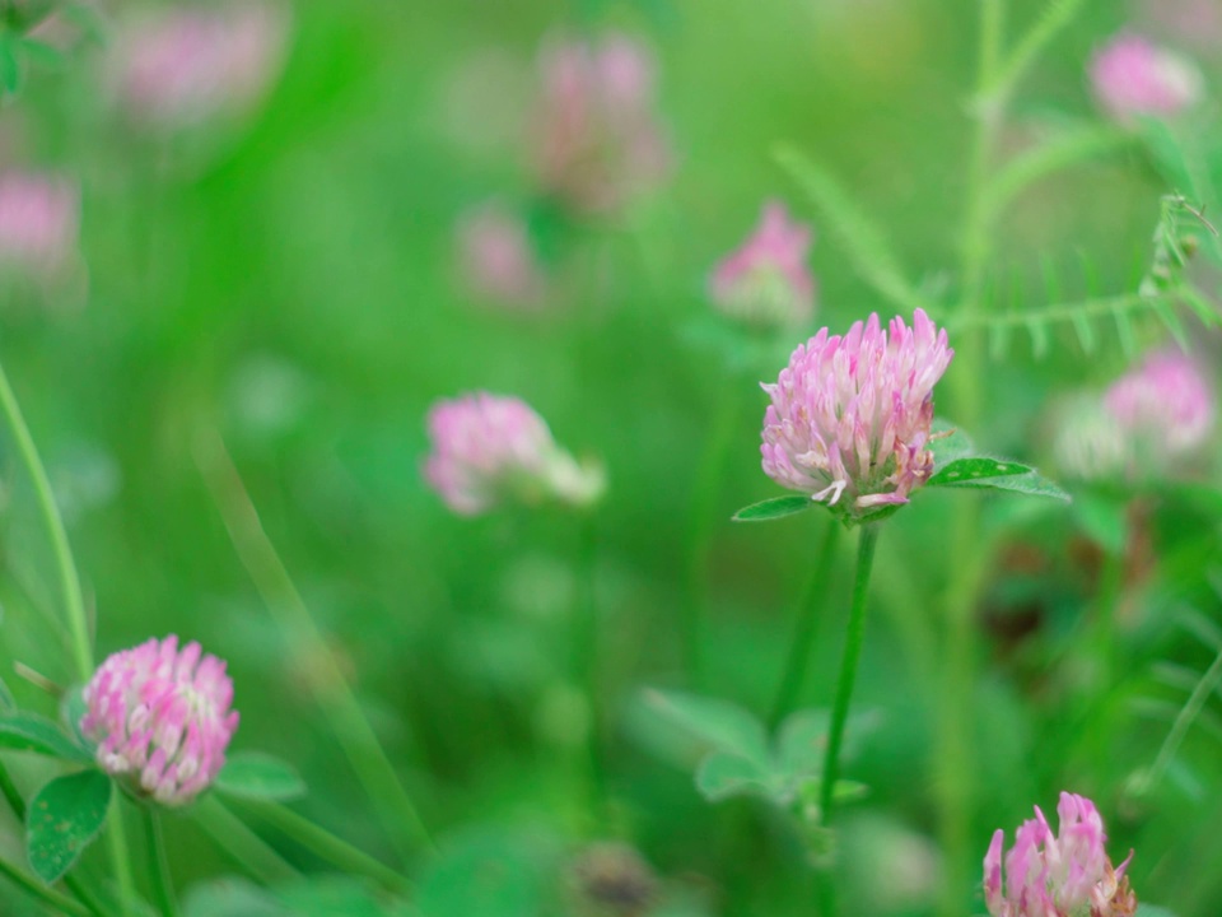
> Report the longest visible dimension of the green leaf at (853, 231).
Around 32 mm long.
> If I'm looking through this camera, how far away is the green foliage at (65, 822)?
The green foliage at (65, 822) sits about 252 mm away.
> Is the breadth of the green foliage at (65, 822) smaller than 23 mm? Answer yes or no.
Yes
